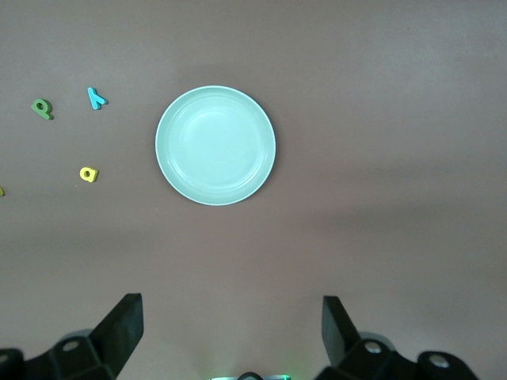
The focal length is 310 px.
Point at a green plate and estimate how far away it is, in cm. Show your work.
Position in the image: (215, 145)
Endpoints: (154, 146), (276, 146)
Size in pixels = 276 - 154 = 122 px
Actual size: about 20.0 cm
Depth = focal length * actual size / size in pixels = 310 * 20.0 / 122 = 50.8 cm
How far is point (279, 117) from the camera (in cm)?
52.0
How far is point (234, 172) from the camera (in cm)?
54.0
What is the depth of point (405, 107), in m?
0.52
